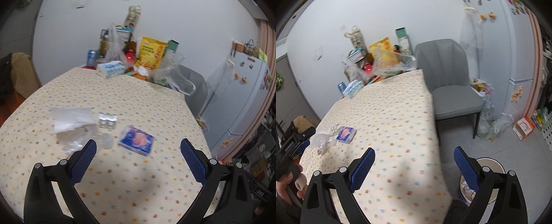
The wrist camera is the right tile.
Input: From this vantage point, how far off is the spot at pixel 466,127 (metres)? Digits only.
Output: 1.055
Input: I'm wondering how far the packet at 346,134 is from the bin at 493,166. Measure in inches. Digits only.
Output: 25.8
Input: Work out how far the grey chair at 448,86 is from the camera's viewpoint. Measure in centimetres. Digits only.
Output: 94.2
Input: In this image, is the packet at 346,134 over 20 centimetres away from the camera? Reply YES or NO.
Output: YES
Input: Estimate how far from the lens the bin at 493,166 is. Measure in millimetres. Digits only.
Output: 385
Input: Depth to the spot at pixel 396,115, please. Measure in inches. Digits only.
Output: 12.3
